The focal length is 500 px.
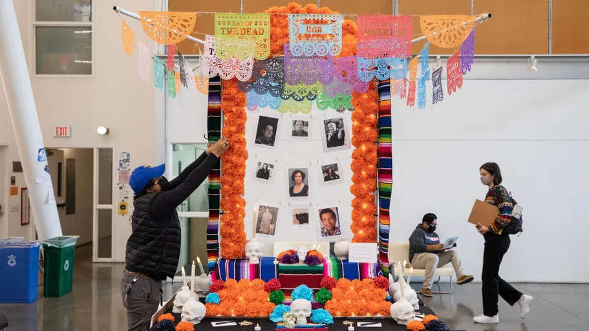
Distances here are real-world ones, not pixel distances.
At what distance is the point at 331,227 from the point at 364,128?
3.57 ft

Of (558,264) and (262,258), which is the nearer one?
(262,258)

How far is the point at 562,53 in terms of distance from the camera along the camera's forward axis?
8.23m

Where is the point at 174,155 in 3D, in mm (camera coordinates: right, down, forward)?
(-1955, -163, 8188)

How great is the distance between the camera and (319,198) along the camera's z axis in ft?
17.6

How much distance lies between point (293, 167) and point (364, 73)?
1.27 meters

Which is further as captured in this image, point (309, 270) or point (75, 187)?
point (75, 187)

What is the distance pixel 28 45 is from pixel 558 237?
33.5 feet

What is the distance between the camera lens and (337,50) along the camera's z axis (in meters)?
4.42

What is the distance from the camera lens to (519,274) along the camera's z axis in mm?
8078

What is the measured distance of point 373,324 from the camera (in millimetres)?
3973

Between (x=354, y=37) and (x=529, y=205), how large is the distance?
16.1ft

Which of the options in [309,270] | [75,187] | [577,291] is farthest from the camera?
[75,187]

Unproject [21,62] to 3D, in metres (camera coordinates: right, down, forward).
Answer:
(-3.74, -1.41, 6.89)

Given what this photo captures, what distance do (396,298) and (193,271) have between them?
173 centimetres

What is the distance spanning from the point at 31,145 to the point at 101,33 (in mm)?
3459

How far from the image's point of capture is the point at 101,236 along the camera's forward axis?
32.6 ft

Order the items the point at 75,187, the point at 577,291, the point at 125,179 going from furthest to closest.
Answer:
1. the point at 75,187
2. the point at 125,179
3. the point at 577,291

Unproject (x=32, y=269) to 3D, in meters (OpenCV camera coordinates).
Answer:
(-3.58, 1.42, 6.88)

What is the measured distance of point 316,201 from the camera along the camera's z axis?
5320 millimetres

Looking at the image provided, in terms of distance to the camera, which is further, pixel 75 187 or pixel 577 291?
pixel 75 187

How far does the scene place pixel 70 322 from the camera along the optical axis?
19.8ft

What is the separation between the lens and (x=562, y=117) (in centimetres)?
808
